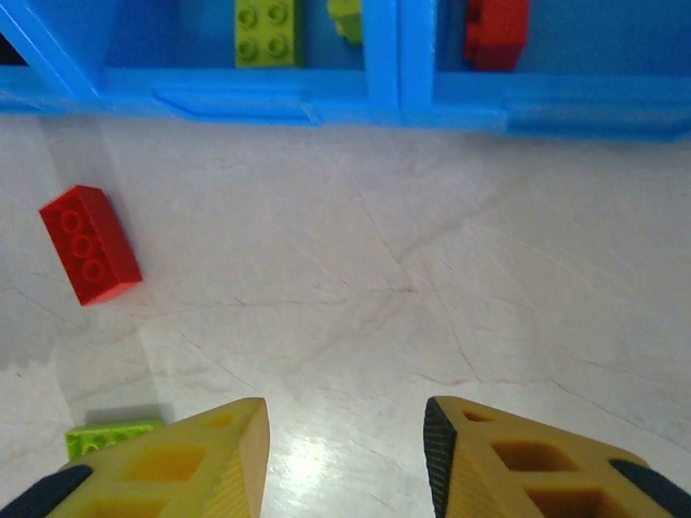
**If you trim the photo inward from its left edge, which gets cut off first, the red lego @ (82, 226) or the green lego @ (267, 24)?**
the red lego

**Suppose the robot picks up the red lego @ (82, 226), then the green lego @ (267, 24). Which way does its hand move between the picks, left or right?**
right

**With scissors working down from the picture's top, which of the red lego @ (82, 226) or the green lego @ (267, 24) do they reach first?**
the green lego

